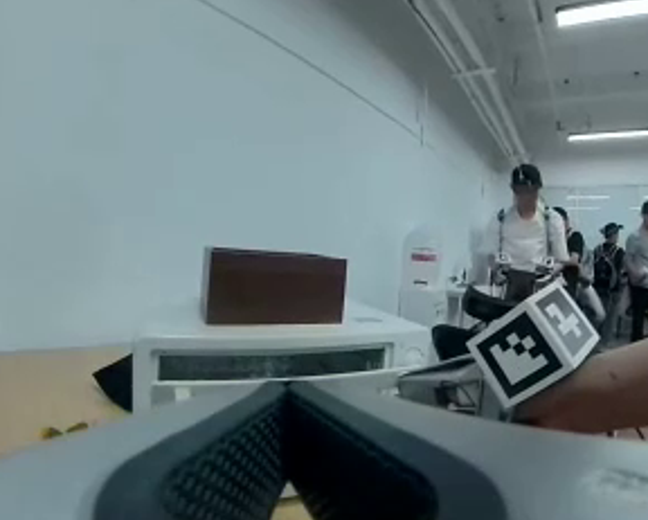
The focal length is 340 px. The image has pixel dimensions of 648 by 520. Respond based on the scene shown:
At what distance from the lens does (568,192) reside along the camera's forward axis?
191.25 inches

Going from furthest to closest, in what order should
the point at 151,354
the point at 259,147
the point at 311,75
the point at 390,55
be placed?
the point at 390,55
the point at 311,75
the point at 259,147
the point at 151,354

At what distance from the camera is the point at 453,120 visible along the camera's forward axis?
11.362ft

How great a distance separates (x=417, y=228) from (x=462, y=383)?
8.391 feet

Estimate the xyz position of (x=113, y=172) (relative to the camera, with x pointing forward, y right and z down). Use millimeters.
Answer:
(973, -700, -285)

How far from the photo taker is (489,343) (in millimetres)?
269

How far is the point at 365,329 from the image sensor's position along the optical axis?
49.7 cm

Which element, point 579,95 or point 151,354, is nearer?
point 151,354

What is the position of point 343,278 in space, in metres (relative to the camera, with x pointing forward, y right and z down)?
(0.501, 0.028, 0.027)

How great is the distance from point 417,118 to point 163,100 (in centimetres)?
228.4

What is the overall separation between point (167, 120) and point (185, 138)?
9.9 centimetres

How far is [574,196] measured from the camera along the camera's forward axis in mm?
4800

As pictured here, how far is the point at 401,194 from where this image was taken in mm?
2571

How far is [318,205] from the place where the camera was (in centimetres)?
182.3

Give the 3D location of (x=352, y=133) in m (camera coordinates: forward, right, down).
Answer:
(2.029, 0.188, -0.781)

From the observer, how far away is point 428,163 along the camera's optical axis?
9.687 ft

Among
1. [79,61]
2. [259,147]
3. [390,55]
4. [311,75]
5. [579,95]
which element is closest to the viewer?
[79,61]

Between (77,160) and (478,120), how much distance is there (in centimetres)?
468.4

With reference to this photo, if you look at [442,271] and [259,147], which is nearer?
[259,147]

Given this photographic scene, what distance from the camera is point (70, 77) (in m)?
0.806

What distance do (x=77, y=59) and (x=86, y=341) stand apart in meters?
0.943

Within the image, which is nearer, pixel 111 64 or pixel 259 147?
pixel 111 64

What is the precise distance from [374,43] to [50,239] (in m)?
2.376
